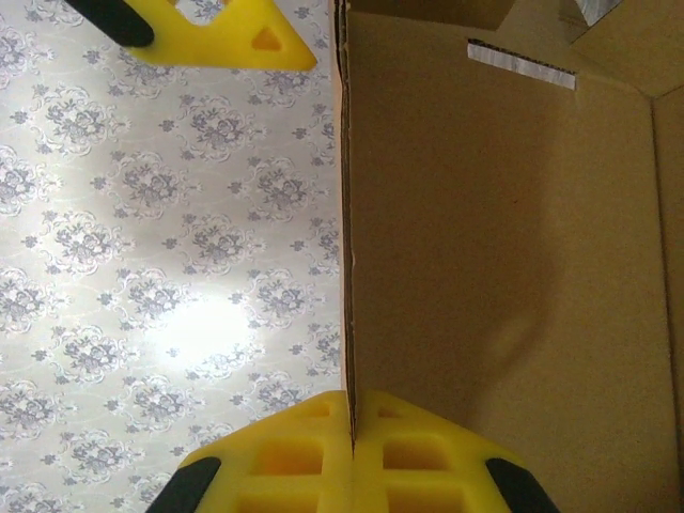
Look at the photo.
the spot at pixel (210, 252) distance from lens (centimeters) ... 43.4
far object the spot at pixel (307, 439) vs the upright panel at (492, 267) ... upright panel at (492, 267)
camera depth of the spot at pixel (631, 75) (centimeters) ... 17.8
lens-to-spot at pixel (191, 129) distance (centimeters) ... 41.2
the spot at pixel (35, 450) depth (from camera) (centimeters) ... 43.7
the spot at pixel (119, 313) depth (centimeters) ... 42.9
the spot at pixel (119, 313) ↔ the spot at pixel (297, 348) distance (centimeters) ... 18.9
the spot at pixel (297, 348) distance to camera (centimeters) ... 46.6
